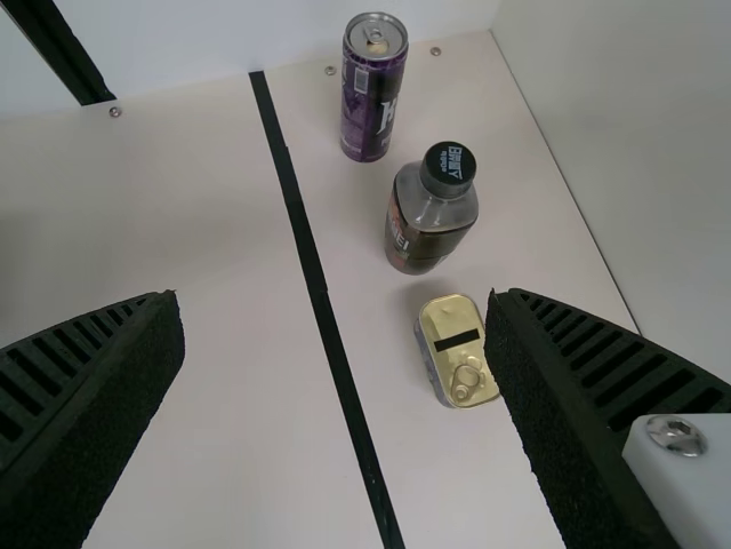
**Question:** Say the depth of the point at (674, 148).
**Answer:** 38 centimeters

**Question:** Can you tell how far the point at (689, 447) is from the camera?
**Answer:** 6 centimeters

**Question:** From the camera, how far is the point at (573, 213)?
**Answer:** 51 centimeters

